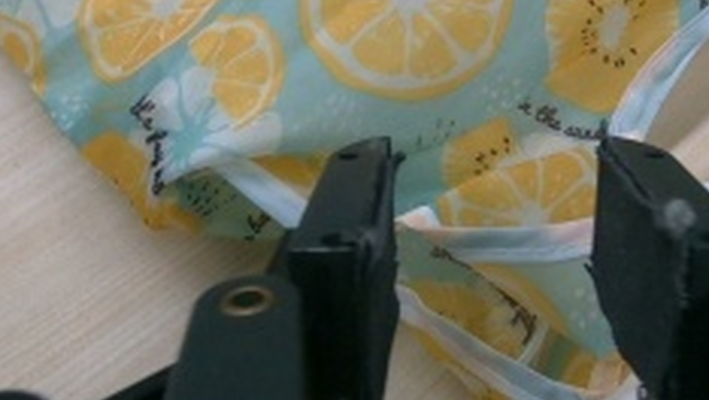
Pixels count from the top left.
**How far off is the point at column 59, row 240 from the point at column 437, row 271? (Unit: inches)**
4.2 inches.

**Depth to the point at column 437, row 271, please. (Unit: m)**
0.174 metres.

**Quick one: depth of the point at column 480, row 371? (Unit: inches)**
6.4 inches.

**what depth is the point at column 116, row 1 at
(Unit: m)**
0.212 metres.

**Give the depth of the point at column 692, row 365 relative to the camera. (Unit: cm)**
7.7 centimetres.

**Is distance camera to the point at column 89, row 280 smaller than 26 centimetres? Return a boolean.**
True

